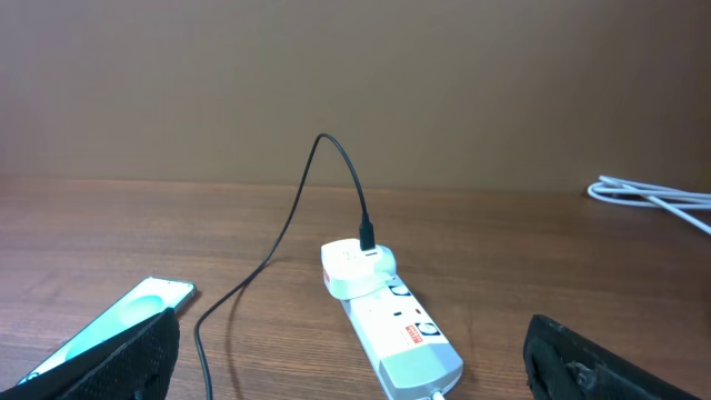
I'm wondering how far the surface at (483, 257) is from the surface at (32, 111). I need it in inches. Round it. 33 inches
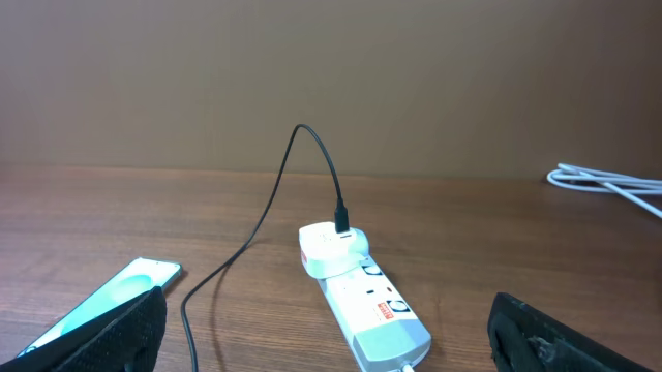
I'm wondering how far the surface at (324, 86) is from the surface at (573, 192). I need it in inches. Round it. 18 inches
